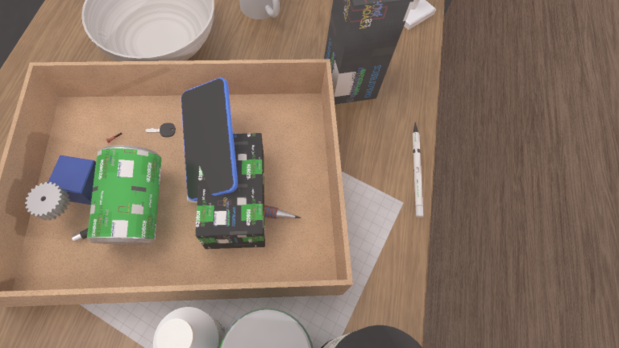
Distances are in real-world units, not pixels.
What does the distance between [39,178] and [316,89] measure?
40.3cm

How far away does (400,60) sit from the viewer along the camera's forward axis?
0.662m

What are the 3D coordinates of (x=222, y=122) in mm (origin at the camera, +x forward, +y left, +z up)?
(488, 106, 62)

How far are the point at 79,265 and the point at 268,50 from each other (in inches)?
16.22

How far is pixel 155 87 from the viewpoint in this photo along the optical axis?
0.580 meters

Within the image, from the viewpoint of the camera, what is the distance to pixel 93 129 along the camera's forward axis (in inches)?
22.37

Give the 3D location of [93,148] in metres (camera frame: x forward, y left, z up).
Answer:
(0.556, 0.302, 0.035)

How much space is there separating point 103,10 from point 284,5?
0.288m

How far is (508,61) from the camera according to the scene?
105.6cm

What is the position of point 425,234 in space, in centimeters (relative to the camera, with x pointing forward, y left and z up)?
(54.5, -15.0, -7.9)

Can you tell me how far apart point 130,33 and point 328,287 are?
50.2 cm

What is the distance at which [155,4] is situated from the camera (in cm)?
65.2

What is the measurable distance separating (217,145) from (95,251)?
0.204 m

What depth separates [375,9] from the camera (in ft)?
1.494

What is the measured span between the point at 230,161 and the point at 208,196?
0.049m

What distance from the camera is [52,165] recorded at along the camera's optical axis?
0.541 metres

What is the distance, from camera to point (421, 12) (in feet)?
2.260

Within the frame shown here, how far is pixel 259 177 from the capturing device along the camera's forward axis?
489 mm
